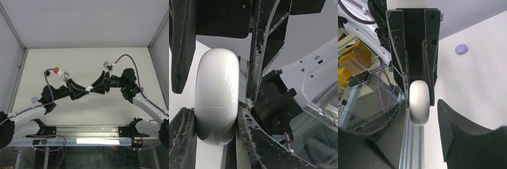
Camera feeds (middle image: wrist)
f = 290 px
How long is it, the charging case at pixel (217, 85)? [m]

I'd put the charging case at pixel (217, 85) at 0.044 meters.

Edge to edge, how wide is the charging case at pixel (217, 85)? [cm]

I'd estimate 2.0 centimeters.

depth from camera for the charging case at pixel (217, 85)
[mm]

I'd say 125 millimeters.

